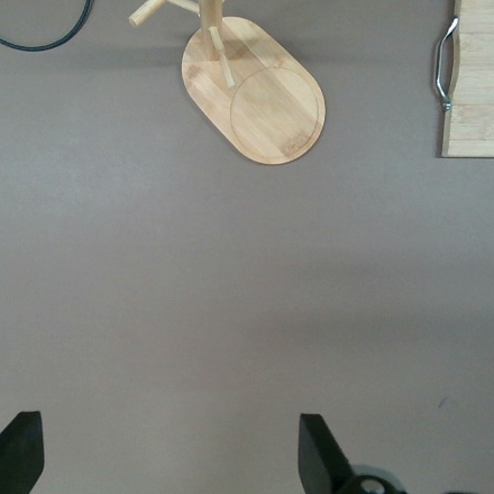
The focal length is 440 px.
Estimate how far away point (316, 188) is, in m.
0.615
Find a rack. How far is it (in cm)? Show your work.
Pixel: (255, 91)
Endpoints: (197, 105), (268, 34)
Span in pixels = √((268 − 197)² + (105 − 34)²) = 100 px
True span ≈ 13.2 cm
Depth = focal length × true span ÷ span in pixels = 440 × 13.2 ÷ 100 = 58.1 cm
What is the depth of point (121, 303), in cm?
65.4
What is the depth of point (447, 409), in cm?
65.3
